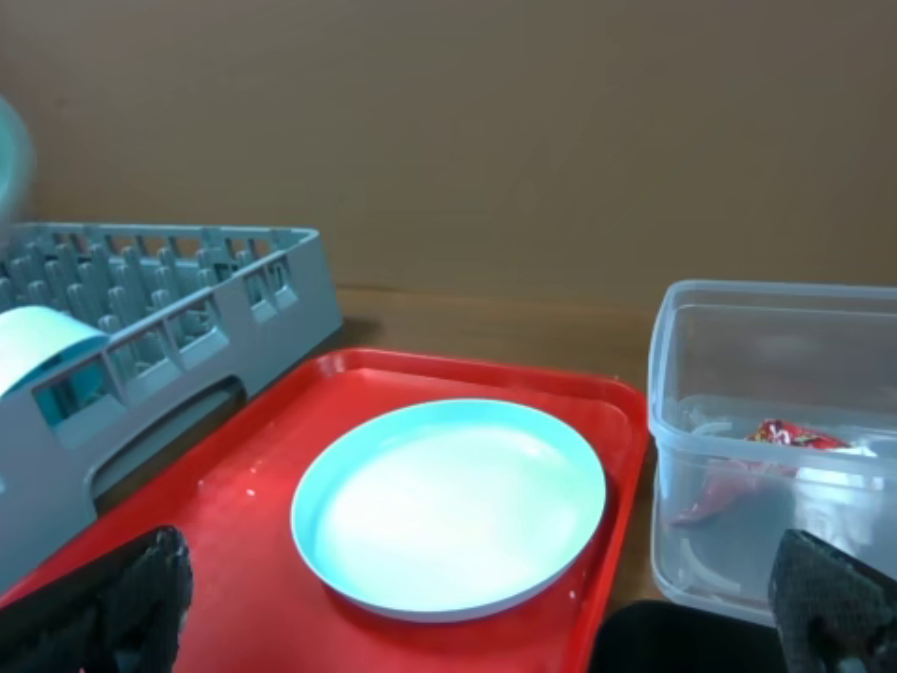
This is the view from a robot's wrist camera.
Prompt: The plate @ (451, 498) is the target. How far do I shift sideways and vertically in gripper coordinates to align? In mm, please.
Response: left 20 mm; down 177 mm

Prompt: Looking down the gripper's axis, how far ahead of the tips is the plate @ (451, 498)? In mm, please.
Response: 228 mm

